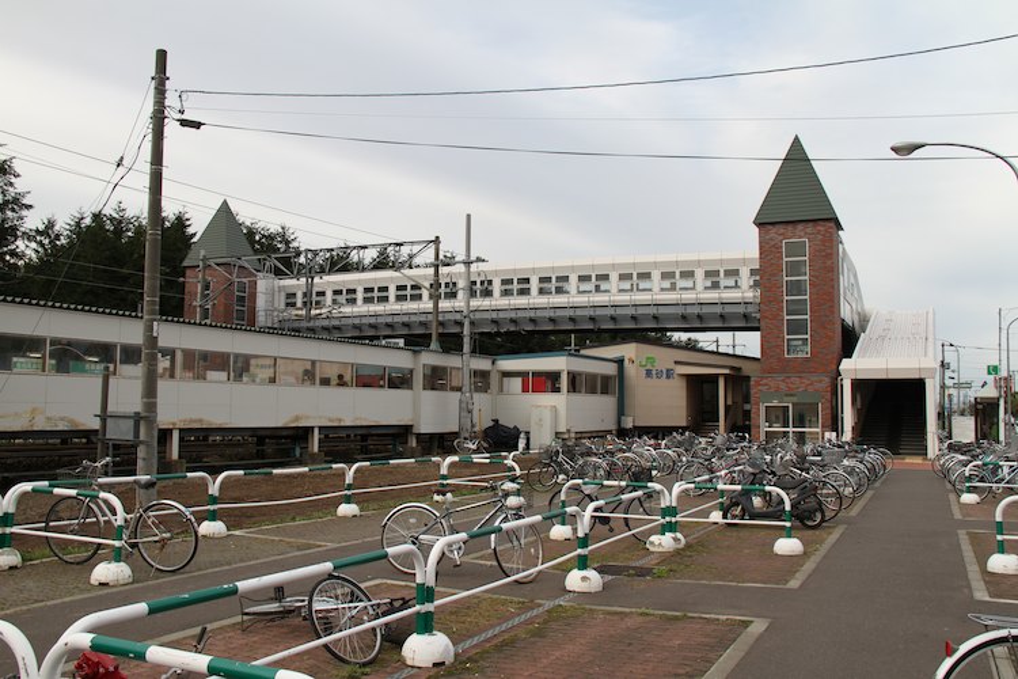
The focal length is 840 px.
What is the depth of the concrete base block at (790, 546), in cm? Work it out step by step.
Endpoints: (772, 547), (804, 547)
Real span ~ 37.9 cm
Span in the image = 804 - 772 = 32 px
Depth = focal length * real span / span in the image = 840 * 37.9 / 32 = 994.9 cm
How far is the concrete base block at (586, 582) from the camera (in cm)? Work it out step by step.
Endpoints: (564, 581), (603, 581)
Real span ~ 37.3 cm
Span in the image = 603 - 564 = 39 px
Depth = focal length * real span / span in the image = 840 * 37.3 / 39 = 803.4 cm
